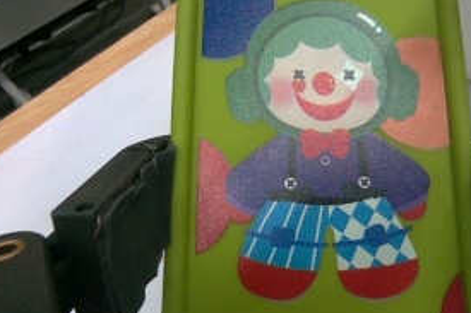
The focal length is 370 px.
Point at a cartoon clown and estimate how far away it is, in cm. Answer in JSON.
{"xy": [326, 82], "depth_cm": 8.9}
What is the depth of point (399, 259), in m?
0.083
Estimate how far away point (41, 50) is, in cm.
184.8
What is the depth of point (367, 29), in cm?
9.2
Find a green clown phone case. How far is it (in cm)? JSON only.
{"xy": [326, 262], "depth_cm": 8.3}
